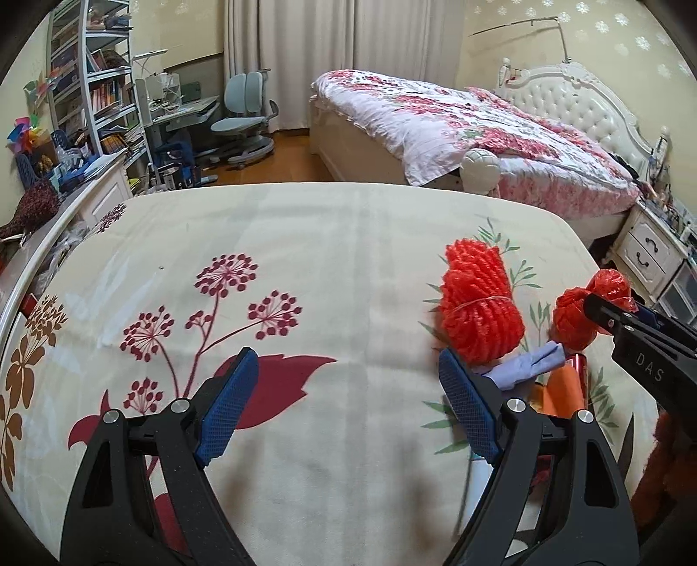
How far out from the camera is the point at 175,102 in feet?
5.488

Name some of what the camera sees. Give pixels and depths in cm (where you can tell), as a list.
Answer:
- foam net (479, 305)
- orange wrapper (564, 388)
- floral tablecloth (305, 244): 24.6 cm

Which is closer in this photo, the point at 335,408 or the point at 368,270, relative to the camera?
the point at 335,408

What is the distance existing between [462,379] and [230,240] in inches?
9.49

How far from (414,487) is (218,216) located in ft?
1.040

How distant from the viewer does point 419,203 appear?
0.307m

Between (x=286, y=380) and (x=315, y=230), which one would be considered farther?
(x=315, y=230)

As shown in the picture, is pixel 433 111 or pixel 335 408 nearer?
pixel 335 408

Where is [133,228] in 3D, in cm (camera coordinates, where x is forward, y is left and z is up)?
(27.1, 29.2, 7.2)

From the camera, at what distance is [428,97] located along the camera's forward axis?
1.048m

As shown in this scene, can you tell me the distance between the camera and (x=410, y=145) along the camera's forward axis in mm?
581

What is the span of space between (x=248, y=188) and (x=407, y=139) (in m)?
0.456

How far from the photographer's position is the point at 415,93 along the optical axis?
3.819 ft

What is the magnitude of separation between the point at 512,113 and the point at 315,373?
230.1 cm

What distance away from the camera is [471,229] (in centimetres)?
27.4

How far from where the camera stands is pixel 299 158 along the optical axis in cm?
205.4

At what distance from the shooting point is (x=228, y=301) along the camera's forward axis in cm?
19.7

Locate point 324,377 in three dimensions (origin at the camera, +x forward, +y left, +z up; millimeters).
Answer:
(158, 15, -59)
